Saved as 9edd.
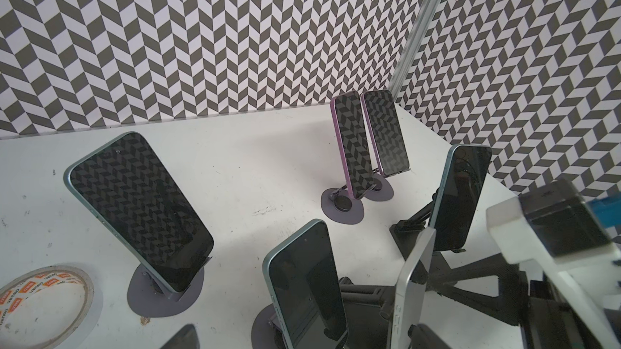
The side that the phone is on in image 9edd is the left.
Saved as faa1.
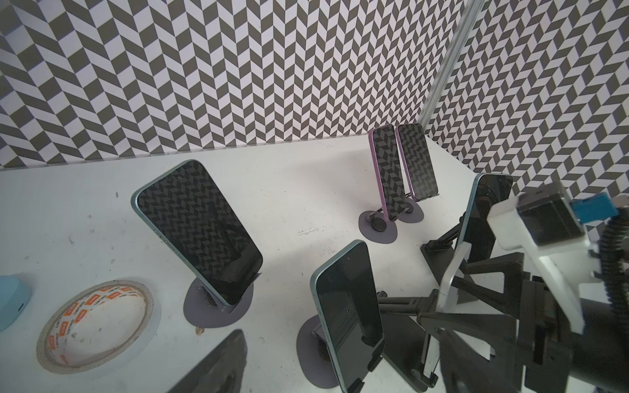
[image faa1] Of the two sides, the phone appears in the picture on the left.
